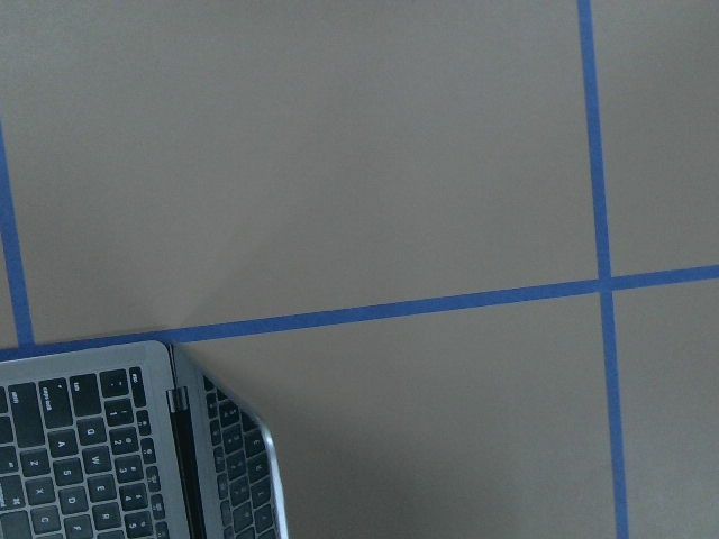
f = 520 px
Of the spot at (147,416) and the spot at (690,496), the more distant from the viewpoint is the spot at (690,496).
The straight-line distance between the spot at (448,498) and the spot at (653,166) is 28.0 cm.
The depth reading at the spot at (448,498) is 37.5 cm.
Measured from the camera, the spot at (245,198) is 34.7 cm away.
